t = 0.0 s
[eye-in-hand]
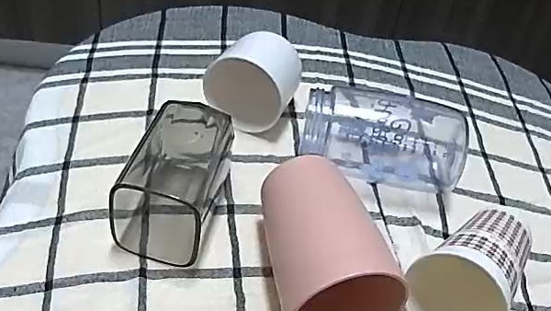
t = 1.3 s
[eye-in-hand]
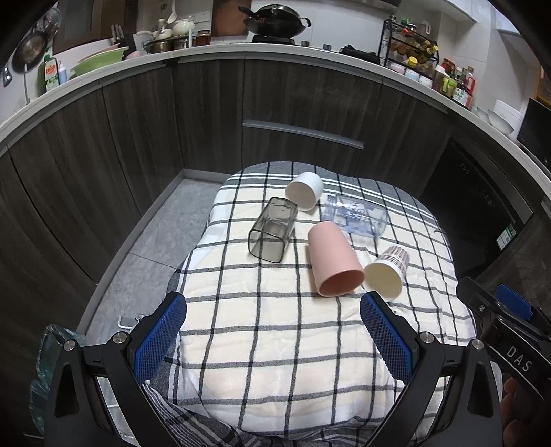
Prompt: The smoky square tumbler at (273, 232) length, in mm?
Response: 110 millimeters

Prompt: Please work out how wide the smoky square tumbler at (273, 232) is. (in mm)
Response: 57 millimeters

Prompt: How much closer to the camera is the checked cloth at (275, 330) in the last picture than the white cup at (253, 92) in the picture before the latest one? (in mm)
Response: 163 millimeters

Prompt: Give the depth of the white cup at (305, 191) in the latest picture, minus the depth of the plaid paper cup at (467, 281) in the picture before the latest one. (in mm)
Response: 95 millimeters

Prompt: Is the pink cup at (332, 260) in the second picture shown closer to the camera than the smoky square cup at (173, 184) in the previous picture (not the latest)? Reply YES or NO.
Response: YES

